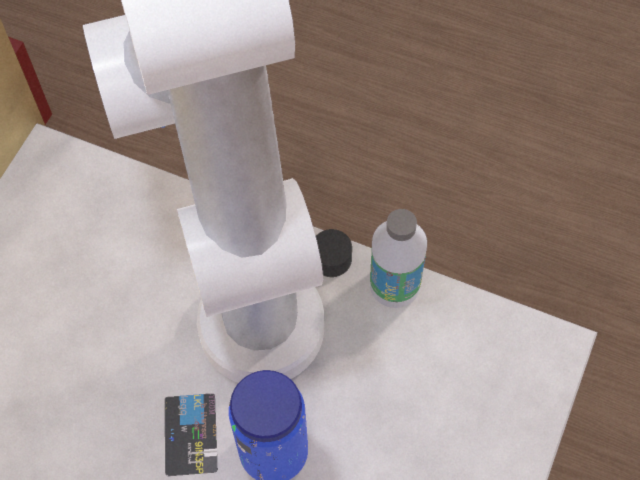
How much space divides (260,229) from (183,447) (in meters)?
0.304

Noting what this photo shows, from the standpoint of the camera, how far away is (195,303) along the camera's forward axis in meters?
1.226

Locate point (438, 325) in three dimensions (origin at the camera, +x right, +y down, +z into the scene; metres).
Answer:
(0.130, 0.094, 1.210)

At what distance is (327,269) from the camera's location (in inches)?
48.10

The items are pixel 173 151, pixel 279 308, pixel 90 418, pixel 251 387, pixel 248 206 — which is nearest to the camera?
pixel 248 206

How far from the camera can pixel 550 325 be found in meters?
1.208

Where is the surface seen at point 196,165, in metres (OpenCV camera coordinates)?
(-0.101, -0.061, 0.909)

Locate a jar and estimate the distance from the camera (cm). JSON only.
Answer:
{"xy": [269, 425], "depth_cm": 100.4}

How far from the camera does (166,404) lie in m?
1.171

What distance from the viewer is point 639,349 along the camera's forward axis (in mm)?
1892

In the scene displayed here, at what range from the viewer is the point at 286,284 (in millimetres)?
1013

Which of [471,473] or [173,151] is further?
[173,151]

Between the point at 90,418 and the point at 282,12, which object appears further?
the point at 90,418

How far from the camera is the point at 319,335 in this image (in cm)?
117.2

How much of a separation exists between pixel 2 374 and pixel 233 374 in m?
0.253

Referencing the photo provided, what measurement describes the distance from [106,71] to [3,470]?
1.498 ft

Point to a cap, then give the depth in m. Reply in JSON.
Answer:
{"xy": [334, 252], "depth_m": 1.221}

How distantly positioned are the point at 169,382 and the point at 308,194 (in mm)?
902

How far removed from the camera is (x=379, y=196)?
80.28 inches
